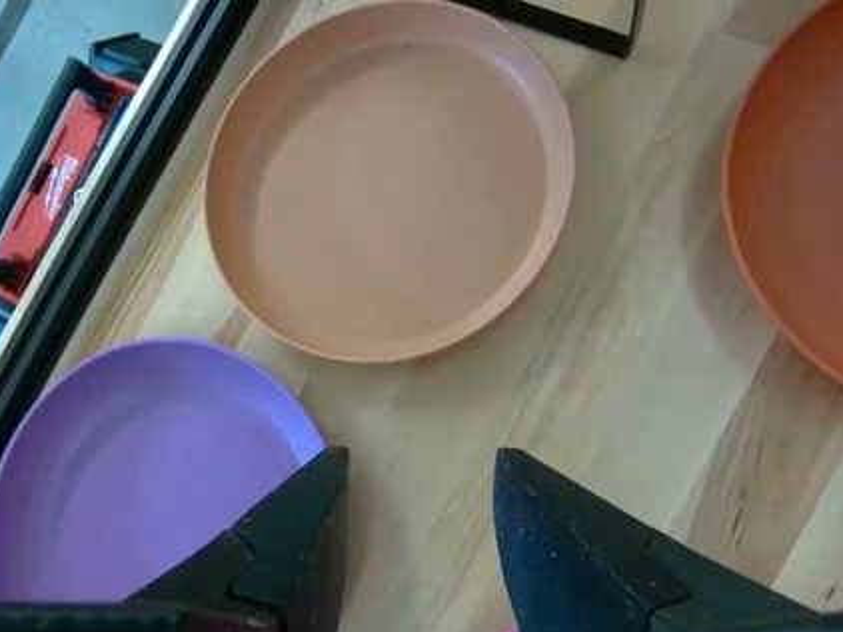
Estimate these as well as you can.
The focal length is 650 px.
Prompt: If the goal is to get the purple round plate near (164, 437) farther from the photo's vertical midline, should I tap its right or left side?
Response: Right.

Prompt: If the photo were flipped vertically, which side would the purple round plate near (164, 437) be on, left or right?
Response: Left.

